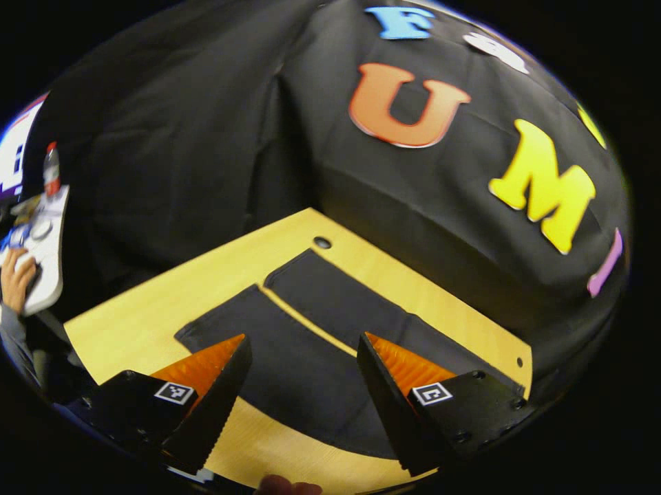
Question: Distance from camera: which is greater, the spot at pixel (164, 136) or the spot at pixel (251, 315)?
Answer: the spot at pixel (164, 136)

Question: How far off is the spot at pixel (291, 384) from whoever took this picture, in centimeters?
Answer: 22.3 cm

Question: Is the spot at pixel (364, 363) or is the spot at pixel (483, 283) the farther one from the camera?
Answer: the spot at pixel (483, 283)

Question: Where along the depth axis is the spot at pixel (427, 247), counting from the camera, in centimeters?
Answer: 64.2 cm

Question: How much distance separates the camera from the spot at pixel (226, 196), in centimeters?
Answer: 73.4 cm

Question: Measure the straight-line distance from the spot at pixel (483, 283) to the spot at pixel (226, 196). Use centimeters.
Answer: 96.1 cm

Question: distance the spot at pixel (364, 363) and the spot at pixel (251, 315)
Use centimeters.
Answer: 22.4 cm

